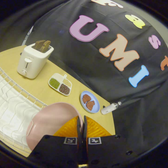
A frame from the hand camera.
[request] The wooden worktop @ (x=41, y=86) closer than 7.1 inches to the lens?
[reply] No.
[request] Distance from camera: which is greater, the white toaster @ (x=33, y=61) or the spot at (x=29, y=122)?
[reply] white toaster @ (x=33, y=61)
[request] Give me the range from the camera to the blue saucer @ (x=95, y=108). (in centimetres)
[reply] 58.1
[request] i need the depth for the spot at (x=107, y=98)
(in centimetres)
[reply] 96.8
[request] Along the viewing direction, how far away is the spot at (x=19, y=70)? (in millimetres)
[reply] 313
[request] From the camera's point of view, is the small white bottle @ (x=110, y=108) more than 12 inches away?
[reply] Yes.
